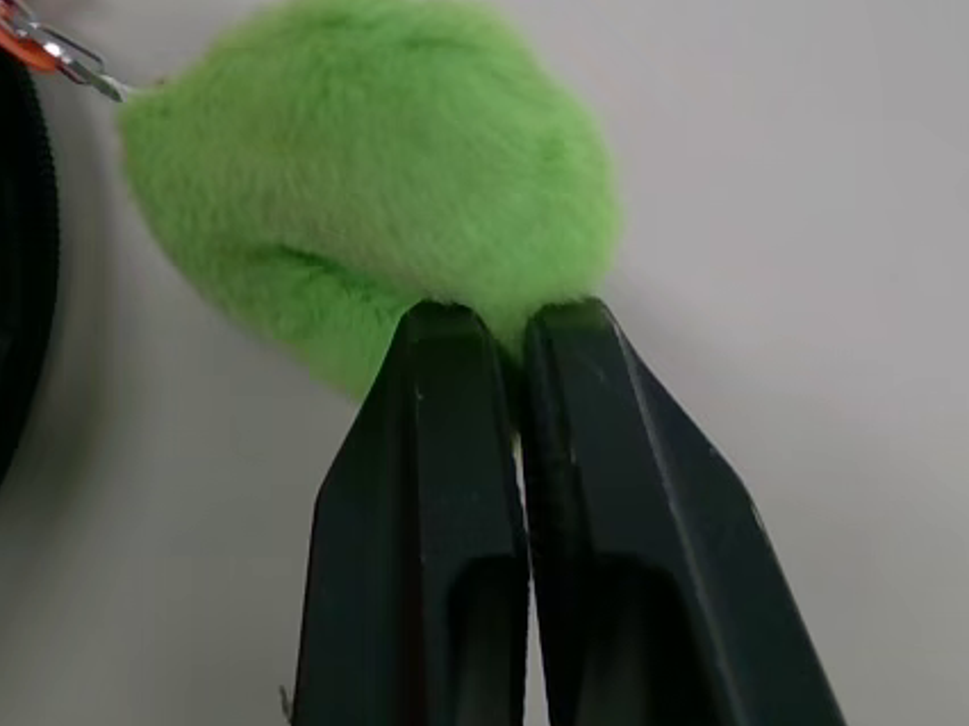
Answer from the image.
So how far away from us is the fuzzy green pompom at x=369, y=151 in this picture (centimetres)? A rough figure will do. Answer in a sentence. The camera is separated from the fuzzy green pompom at x=369, y=151 by 9 centimetres.
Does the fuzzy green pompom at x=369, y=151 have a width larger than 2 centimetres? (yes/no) yes
